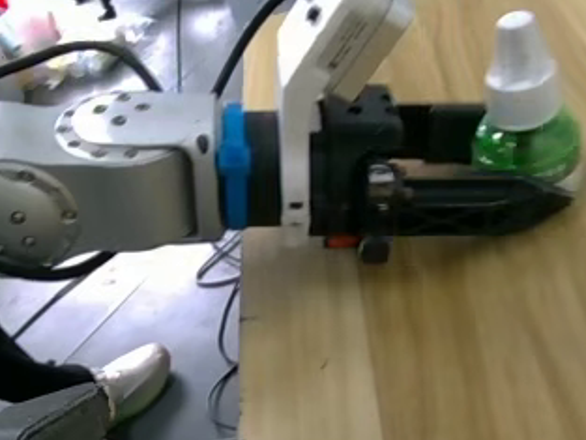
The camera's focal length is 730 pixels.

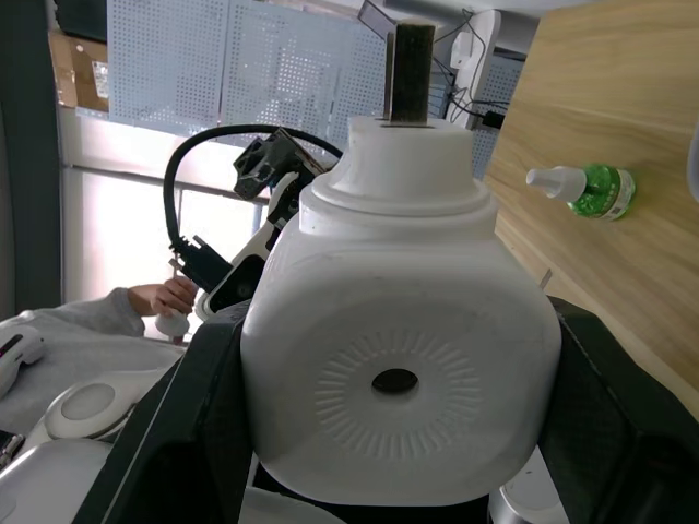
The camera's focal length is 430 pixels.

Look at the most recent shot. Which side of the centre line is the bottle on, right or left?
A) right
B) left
A)
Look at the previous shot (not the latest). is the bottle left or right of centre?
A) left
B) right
B)
